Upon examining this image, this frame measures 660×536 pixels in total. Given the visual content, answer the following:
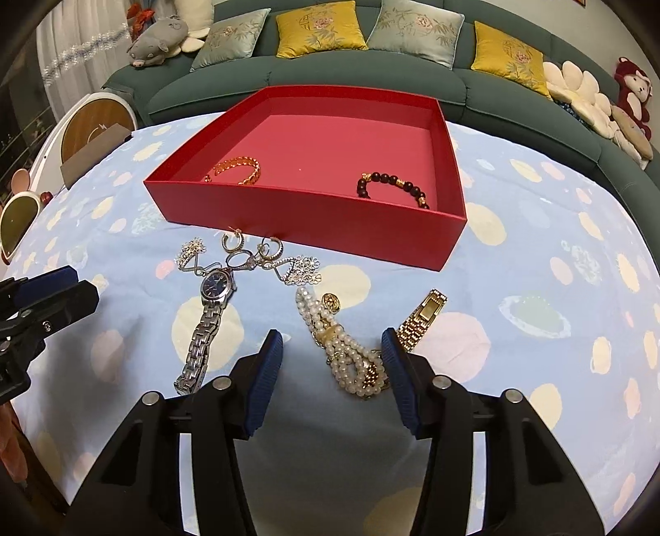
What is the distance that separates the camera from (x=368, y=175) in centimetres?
21.4

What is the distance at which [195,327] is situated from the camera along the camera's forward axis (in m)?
0.141

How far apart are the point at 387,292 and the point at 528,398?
0.117m

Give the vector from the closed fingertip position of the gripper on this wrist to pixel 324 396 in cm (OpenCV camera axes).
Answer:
(-0.4, 2.9, -1.1)

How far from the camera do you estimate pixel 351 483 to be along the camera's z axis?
0.293 feet

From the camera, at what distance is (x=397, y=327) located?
0.455 feet

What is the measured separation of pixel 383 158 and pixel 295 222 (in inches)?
5.45

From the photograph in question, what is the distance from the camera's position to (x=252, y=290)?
156 mm

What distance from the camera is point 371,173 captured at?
22.4 centimetres

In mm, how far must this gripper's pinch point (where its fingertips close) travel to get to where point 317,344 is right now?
11

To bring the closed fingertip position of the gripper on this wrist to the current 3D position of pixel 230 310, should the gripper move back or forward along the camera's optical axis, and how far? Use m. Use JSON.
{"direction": "forward", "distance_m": 0.019}

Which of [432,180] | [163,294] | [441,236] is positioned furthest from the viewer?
[432,180]

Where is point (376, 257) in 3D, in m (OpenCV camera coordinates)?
(0.030, -0.007, 0.165)

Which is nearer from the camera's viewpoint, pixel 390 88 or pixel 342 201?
pixel 342 201

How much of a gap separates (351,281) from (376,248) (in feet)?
0.086

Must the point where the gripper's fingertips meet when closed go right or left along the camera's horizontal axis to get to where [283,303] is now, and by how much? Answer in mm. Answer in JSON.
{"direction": "left", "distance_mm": 30}

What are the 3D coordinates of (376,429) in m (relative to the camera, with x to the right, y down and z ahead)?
(0.023, 0.080, 0.106)

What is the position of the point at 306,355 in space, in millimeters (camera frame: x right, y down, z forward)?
(-13, 47, 131)

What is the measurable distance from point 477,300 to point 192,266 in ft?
0.660

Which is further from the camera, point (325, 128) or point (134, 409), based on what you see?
point (325, 128)

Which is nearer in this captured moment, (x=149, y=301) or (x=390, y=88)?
(x=149, y=301)

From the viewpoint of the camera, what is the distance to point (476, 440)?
0.313 ft

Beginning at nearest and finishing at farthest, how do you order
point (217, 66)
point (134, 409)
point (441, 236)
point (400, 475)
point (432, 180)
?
1. point (134, 409)
2. point (400, 475)
3. point (441, 236)
4. point (432, 180)
5. point (217, 66)

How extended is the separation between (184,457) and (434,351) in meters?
0.155

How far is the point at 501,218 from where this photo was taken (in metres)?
0.189

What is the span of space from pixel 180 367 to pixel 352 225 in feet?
0.445

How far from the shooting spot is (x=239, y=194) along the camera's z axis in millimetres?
150
